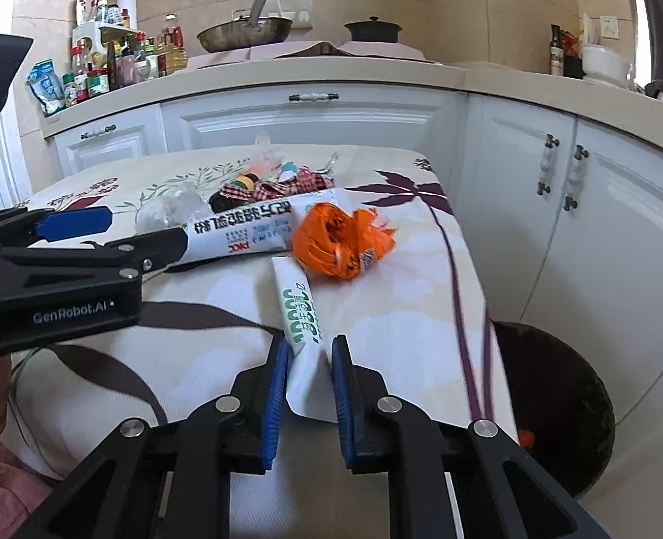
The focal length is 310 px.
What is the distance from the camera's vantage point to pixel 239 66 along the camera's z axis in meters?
0.600

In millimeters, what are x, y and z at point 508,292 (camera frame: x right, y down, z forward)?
(418, 54, 655)

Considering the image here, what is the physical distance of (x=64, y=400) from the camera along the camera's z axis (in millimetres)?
94

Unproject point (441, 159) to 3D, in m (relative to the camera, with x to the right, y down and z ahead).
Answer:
(0.308, -0.302, 0.799)

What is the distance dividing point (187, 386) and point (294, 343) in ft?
0.161

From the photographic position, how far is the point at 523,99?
475 millimetres

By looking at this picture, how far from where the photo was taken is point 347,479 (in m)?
0.086

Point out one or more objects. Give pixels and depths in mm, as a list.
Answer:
- white tube [302,319]: 132 mm

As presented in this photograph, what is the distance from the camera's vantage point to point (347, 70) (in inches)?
24.97

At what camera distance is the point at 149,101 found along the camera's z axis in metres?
0.606

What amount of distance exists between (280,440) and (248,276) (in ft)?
0.343

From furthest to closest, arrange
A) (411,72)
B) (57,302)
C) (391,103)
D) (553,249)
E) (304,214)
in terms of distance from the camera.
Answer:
1. (391,103)
2. (411,72)
3. (553,249)
4. (304,214)
5. (57,302)

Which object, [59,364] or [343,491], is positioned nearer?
[343,491]

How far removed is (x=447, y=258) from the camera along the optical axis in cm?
19.7

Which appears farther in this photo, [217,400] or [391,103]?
[391,103]

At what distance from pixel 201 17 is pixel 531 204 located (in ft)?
4.412

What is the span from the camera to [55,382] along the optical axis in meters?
0.102

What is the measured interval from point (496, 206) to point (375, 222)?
0.642 meters
